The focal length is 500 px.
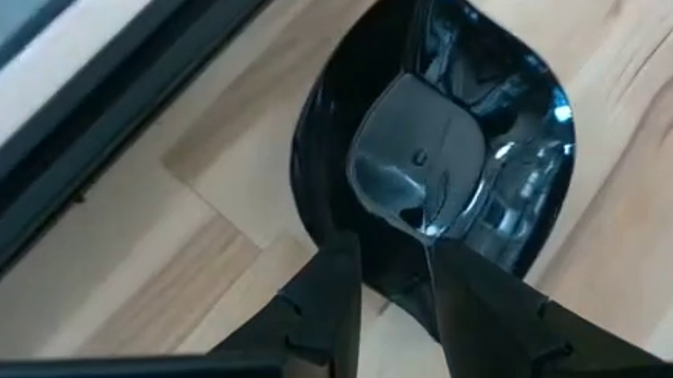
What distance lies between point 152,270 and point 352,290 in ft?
0.318

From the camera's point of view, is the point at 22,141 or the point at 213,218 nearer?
the point at 22,141

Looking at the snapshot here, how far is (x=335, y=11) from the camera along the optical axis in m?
0.164

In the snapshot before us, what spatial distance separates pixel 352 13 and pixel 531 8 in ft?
0.217

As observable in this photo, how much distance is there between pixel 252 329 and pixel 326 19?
122 millimetres

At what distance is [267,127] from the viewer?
6.33 inches

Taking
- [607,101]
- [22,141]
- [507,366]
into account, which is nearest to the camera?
[507,366]

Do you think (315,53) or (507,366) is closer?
(507,366)

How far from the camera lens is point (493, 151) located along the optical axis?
141 mm

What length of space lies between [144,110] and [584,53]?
15.2cm

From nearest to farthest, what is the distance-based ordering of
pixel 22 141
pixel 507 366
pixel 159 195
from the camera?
pixel 507 366 → pixel 22 141 → pixel 159 195

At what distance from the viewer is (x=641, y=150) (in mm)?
181

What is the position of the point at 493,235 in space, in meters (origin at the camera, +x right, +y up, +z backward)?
(0.045, -0.013, -0.141)

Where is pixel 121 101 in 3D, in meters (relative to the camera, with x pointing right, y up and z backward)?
(-0.059, 0.024, -0.139)

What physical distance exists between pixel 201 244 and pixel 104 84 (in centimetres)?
5.5

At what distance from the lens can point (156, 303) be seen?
0.512ft

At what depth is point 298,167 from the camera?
139 mm

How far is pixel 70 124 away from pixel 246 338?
0.338 ft

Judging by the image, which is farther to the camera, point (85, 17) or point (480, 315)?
point (85, 17)

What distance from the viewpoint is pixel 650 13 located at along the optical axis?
18.2cm

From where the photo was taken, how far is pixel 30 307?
151mm

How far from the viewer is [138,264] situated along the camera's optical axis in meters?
0.155

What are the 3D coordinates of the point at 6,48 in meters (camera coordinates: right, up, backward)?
(-0.100, 0.043, -0.152)
